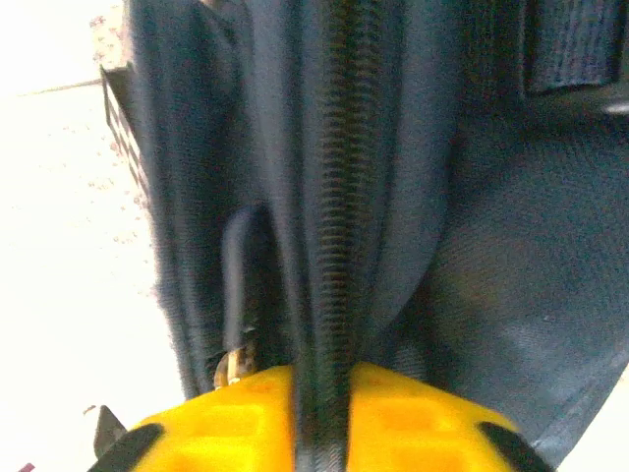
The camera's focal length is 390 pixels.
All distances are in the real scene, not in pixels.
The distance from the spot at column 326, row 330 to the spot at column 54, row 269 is 78.8 centimeters.
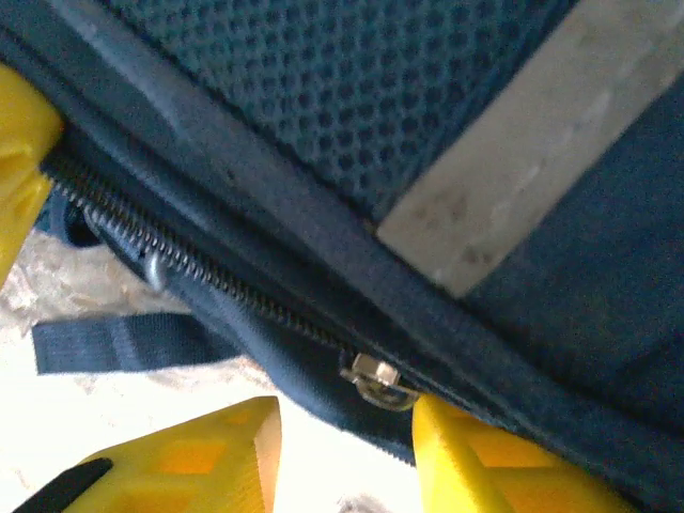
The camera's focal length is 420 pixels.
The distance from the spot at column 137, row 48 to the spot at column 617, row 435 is 8.9 centimeters.
